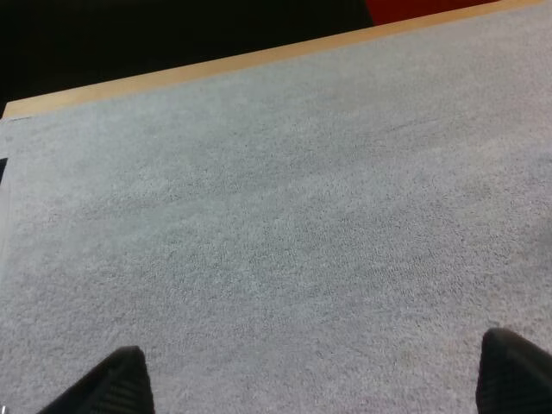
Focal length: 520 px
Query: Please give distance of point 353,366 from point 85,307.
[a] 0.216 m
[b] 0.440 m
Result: a
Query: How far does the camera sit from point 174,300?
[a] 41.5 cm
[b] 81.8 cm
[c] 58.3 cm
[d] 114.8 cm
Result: a
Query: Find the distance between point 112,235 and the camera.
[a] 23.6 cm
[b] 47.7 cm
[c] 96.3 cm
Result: b
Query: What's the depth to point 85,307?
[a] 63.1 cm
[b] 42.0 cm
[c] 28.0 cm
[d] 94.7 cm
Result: b
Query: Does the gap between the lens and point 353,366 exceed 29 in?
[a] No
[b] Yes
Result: a
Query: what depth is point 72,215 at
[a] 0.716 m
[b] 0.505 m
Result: b
